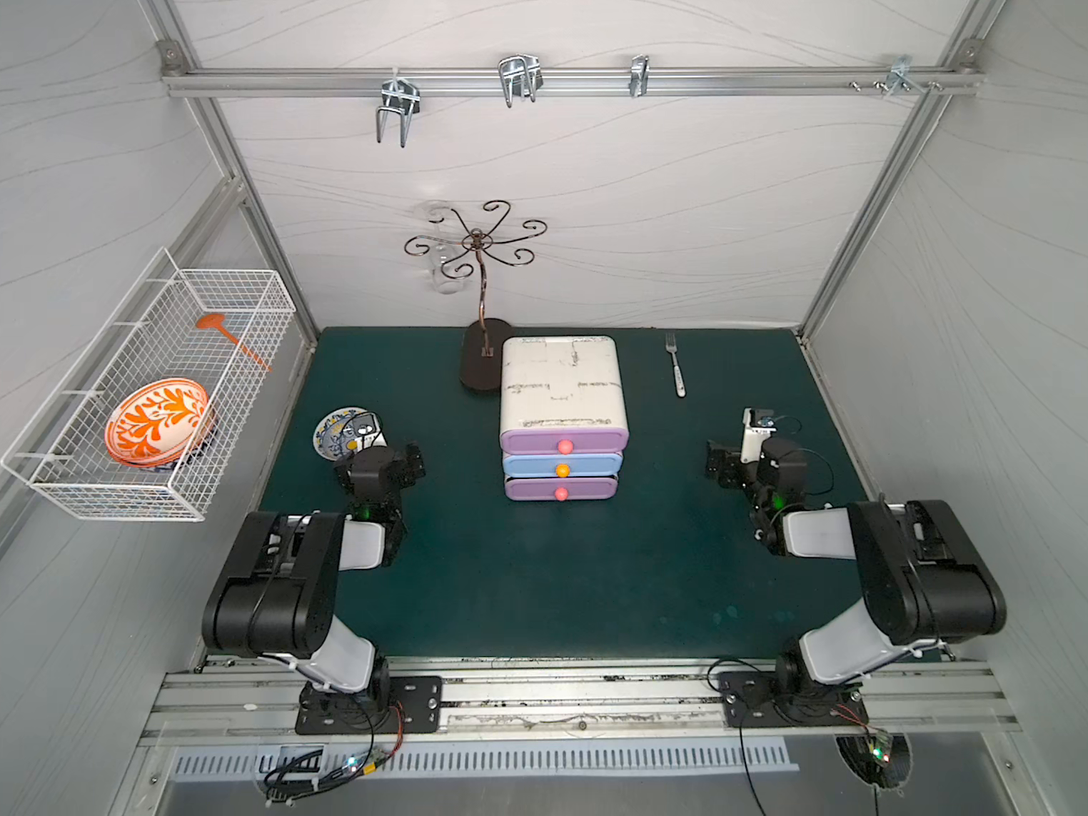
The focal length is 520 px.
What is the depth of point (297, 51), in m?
0.808
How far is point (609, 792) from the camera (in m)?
0.692
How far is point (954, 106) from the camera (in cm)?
84.7
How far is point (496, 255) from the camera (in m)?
0.902
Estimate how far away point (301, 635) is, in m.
0.447
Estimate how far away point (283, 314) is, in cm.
79.0
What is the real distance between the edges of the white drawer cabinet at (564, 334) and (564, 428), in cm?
17.8
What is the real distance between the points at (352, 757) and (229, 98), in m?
1.011
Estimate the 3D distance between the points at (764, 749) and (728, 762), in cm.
5.5
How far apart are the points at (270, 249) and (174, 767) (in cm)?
85.3
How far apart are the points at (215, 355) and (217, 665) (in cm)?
48.0
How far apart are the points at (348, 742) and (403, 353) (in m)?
0.722
